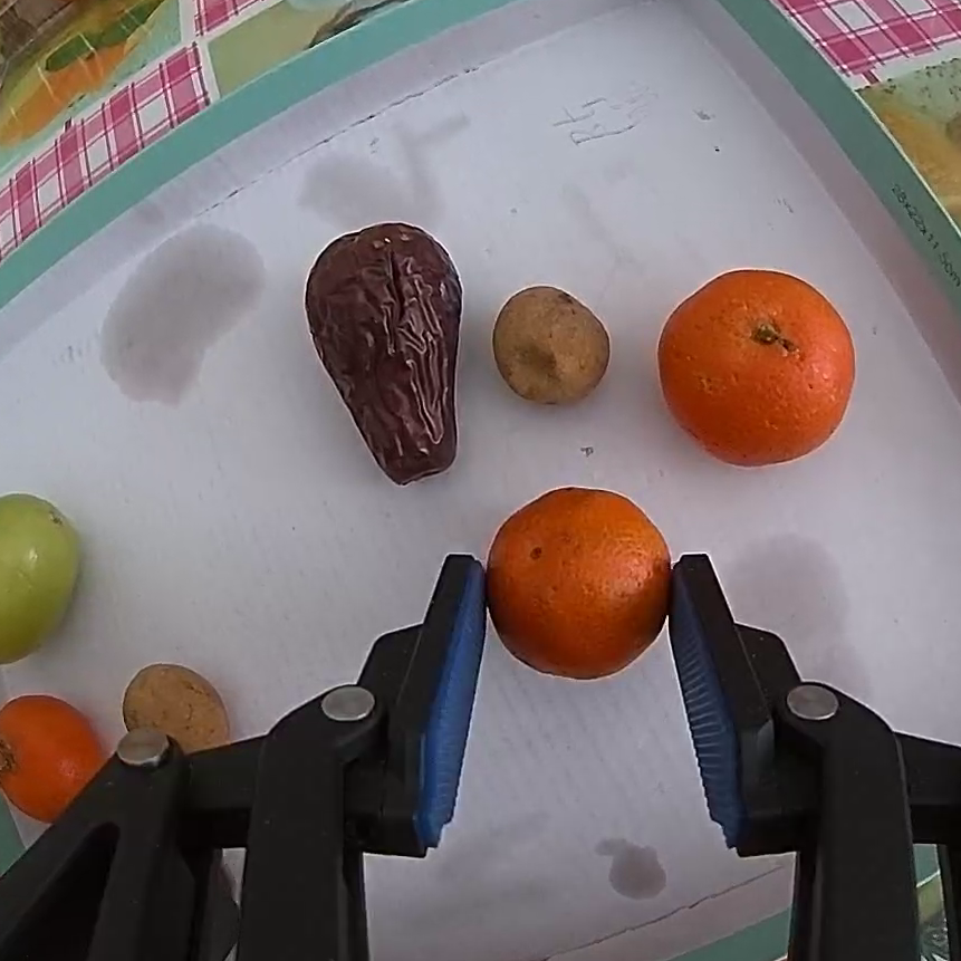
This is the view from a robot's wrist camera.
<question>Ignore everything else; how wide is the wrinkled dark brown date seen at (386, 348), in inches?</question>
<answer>The wrinkled dark brown date seen at (386, 348) is roughly 1.1 inches across.</answer>
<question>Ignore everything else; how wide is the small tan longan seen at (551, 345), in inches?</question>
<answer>The small tan longan seen at (551, 345) is roughly 1.0 inches across.</answer>
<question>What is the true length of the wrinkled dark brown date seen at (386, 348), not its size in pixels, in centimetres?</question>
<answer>Judging from the image, the wrinkled dark brown date seen at (386, 348) is about 5.2 centimetres long.</answer>
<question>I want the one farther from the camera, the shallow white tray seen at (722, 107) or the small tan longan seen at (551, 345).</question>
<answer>Between the shallow white tray seen at (722, 107) and the small tan longan seen at (551, 345), the one lying at greater depth is the shallow white tray.</answer>
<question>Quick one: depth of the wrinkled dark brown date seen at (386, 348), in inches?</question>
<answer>From where the picture was taken, the wrinkled dark brown date seen at (386, 348) is about 5.0 inches away.</answer>
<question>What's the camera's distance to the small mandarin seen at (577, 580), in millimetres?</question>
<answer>The distance from the camera to the small mandarin seen at (577, 580) is 105 millimetres.</answer>
